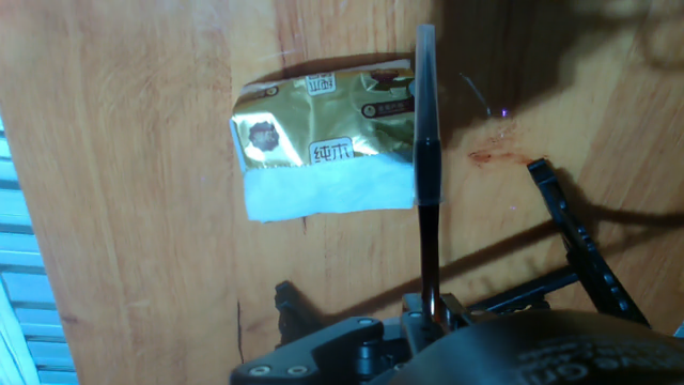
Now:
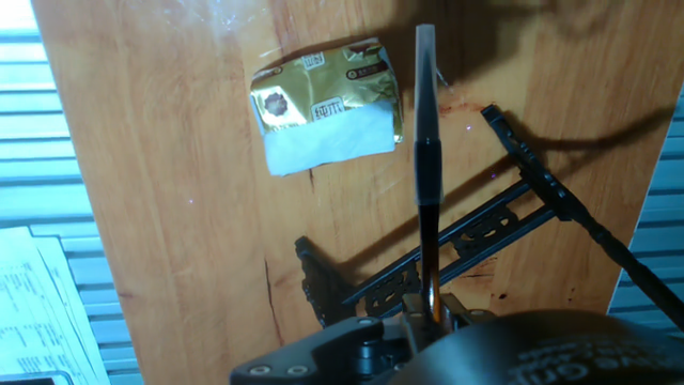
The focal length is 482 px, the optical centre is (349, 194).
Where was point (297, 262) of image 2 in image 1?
[275, 310]
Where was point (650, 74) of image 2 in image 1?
out of view
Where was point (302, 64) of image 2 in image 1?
[306, 87]
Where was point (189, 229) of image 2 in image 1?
[148, 257]
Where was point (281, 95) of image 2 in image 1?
[272, 125]
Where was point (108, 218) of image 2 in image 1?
[51, 234]
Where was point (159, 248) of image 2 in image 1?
[111, 274]
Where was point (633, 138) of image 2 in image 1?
out of view
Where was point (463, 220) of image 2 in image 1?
[486, 304]
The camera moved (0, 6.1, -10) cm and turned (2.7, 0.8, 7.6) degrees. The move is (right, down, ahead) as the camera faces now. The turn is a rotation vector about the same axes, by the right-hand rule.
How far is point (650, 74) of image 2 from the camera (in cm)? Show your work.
Same point in image 1: out of view, so can't triangulate
Depth by eye ≈ 48.6 cm
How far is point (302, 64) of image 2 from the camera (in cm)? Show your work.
Same point in image 1: (306, 87)
Lens distortion: small
Corrected for the turn = (306, 87) rotated by (-2.7, -0.8, -7.6) degrees = (287, 117)
Shift in y = 117 - 64 = 53 px
Pixels from centre = 117 - 194 = -77 px
Depth = (focal length * move down - pixels from centre * move ahead) / shift = (482 * 6.1 - (-77) * (-10)) / 53 = (2940.2 - 770) / 53 = 2170.2 / 53 = 40.9 cm
